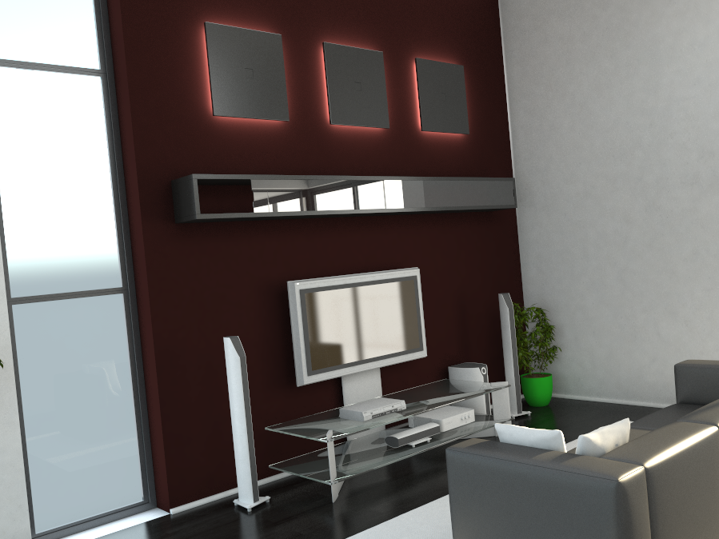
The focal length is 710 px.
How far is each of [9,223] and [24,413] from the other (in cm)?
120

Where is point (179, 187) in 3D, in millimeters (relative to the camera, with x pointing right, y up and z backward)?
(-1235, 562, -4849)

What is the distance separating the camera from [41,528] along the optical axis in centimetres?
444

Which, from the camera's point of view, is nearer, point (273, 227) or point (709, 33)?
point (273, 227)

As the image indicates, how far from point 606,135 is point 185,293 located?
4256 mm

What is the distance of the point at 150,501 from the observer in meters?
4.92

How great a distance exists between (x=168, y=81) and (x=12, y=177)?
1.24m

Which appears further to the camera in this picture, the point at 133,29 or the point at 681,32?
the point at 681,32

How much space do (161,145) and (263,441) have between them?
90.4 inches

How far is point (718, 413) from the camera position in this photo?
363 cm

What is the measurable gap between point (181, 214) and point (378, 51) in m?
2.51

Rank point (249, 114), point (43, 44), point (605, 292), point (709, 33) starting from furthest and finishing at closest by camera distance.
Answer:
point (605, 292) > point (709, 33) > point (249, 114) > point (43, 44)

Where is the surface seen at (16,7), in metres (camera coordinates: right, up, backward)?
(-2.19, 1.67, -4.51)

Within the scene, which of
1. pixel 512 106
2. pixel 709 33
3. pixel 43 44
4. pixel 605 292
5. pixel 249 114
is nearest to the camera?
pixel 43 44

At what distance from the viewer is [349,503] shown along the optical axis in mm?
4709

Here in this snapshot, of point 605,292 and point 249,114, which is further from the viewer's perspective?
point 605,292

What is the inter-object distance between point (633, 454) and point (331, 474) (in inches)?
88.0

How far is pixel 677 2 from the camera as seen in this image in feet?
20.4

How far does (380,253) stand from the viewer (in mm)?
6246

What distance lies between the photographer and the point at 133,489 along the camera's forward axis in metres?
4.86

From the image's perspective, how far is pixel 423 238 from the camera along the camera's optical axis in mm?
6627

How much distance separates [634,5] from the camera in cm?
650

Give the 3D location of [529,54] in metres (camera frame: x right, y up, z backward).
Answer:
(1.75, 2.20, -7.34)
